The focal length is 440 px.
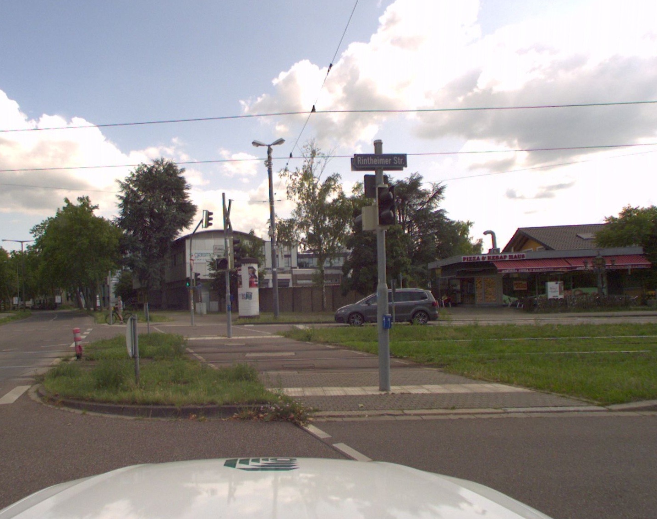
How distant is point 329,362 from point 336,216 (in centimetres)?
2631

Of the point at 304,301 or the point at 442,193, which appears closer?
the point at 304,301

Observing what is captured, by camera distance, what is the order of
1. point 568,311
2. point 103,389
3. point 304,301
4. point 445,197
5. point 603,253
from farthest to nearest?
point 445,197
point 304,301
point 603,253
point 568,311
point 103,389

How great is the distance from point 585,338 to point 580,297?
18557 millimetres

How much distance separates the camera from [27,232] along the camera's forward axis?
61.3m

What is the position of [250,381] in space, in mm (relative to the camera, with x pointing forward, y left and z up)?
(6617, 1228, -1854)

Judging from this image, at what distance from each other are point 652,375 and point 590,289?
31270 millimetres

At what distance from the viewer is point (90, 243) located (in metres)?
45.5

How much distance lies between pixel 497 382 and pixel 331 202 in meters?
30.9

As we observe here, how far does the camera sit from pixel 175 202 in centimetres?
5030

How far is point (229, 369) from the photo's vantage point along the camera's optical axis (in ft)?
25.2

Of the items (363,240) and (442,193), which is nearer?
(363,240)

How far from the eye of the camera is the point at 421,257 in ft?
222

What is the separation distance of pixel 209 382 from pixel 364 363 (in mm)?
4021

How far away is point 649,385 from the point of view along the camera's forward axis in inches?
257

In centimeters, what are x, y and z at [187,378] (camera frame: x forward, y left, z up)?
(715, 242, -199)

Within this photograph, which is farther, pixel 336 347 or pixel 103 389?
pixel 336 347

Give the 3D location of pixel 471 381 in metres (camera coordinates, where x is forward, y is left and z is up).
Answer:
(7.36, -2.17, -1.91)

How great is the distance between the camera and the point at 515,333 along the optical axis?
49.4 ft

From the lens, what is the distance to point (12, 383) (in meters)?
7.30

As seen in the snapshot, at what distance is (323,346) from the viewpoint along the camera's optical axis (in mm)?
12688

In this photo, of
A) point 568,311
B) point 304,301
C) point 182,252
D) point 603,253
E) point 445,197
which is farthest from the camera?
point 445,197

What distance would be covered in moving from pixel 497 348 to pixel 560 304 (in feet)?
70.0
